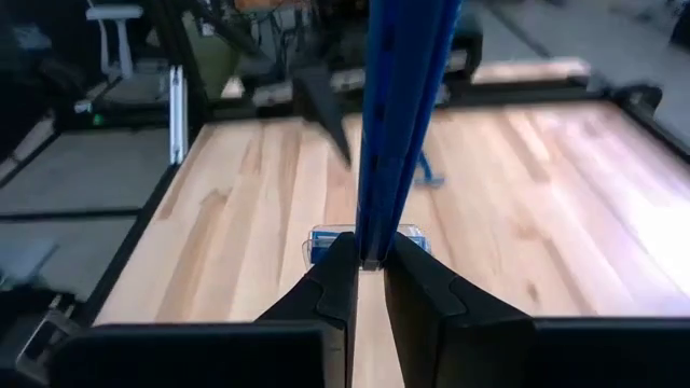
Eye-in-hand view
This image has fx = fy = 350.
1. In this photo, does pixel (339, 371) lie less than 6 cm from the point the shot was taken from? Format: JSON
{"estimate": true}
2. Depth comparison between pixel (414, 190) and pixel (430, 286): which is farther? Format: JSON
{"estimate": "pixel (414, 190)"}
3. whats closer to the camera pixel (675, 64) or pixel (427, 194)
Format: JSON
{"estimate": "pixel (427, 194)"}
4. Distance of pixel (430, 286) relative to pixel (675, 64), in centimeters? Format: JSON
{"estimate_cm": 346.4}
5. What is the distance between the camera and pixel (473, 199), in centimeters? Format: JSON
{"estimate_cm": 45.0}
